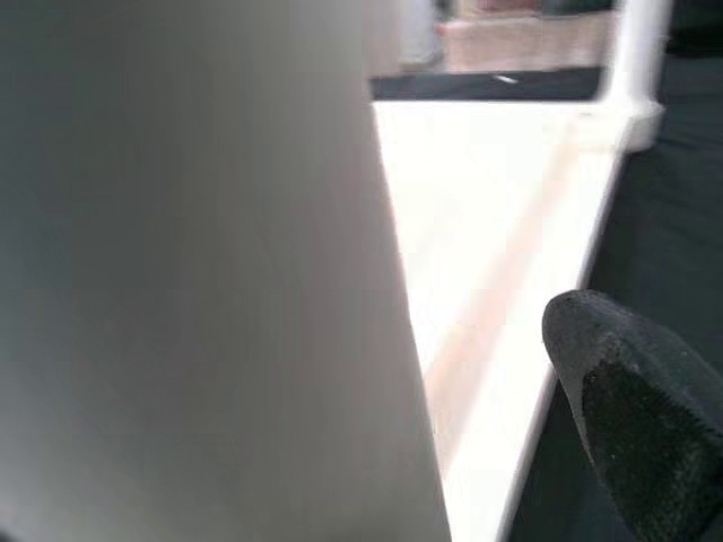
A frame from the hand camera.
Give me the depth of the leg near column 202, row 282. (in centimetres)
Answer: 5 centimetres
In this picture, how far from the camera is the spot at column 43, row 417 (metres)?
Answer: 0.05 metres
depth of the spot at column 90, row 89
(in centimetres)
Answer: 4 centimetres
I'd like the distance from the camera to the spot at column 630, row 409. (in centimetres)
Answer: 7 centimetres
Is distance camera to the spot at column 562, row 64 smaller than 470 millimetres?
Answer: No
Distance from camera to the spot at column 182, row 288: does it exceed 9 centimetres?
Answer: No
